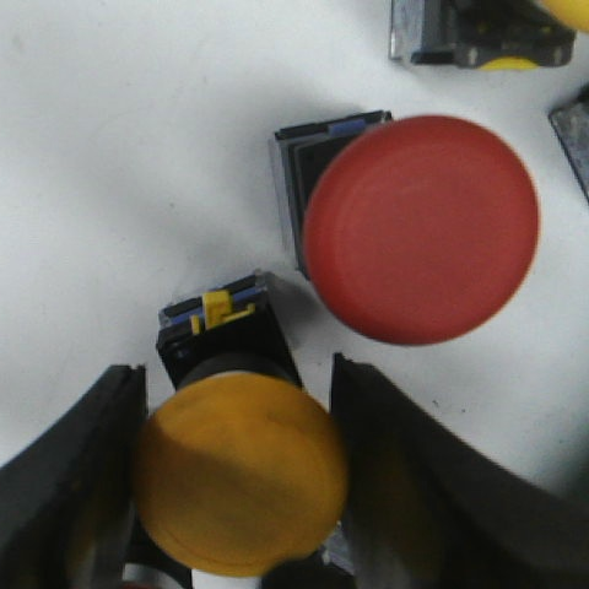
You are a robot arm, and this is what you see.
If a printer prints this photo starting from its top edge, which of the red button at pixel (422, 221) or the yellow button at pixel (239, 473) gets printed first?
the red button
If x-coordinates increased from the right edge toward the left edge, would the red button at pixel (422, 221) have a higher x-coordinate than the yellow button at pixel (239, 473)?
no
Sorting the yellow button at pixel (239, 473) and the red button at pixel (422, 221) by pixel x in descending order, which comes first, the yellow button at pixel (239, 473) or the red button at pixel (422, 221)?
the red button
